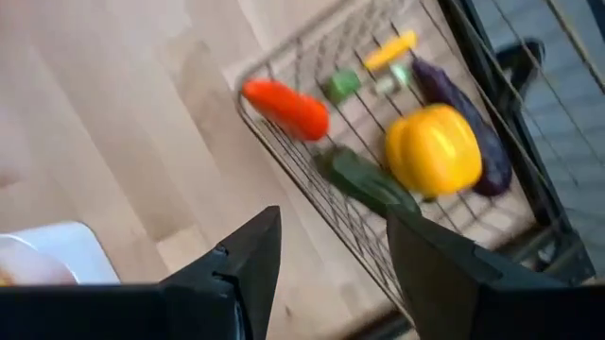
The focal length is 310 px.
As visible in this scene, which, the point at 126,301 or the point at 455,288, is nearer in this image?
the point at 126,301

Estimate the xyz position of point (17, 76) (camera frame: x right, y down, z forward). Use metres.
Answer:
(-0.264, -0.088, 0.285)

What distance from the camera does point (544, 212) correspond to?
340 mm

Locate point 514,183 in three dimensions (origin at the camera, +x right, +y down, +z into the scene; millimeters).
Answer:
(244, 15, 346)

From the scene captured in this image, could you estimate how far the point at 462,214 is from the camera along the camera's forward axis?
0.344 m

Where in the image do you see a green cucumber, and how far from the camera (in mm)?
(364,179), 300 mm

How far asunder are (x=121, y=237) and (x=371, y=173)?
0.835 feet

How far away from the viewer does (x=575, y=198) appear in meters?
0.340

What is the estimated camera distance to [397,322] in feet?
1.068

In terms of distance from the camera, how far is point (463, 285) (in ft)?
0.207

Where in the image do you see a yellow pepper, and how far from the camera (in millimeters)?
(434, 149), 262 millimeters

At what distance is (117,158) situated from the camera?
0.979 ft

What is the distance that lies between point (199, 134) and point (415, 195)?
23.0 cm

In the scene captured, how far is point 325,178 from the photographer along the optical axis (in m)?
0.313

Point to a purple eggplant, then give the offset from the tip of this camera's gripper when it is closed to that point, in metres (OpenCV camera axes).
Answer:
(489, 151), offset (0.174, -0.037, 0.188)

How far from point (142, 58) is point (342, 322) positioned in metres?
0.342

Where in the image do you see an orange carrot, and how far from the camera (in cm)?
(285,106), 21.1 cm

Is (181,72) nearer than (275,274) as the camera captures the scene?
No

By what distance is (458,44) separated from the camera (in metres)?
0.332

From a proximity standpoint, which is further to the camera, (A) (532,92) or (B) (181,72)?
(A) (532,92)

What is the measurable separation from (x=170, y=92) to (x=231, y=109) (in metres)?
0.061
